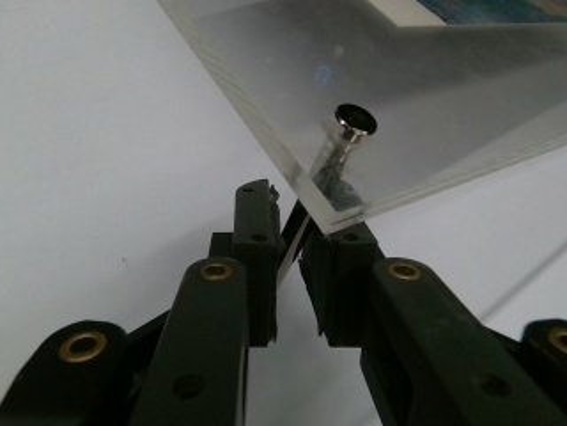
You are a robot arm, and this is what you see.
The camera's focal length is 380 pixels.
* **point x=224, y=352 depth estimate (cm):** 5.5
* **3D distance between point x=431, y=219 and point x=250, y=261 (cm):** 8.9
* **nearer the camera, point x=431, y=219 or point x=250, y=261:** point x=250, y=261
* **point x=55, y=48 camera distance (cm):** 16.8
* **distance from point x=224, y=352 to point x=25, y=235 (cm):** 9.7
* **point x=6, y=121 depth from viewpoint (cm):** 14.1
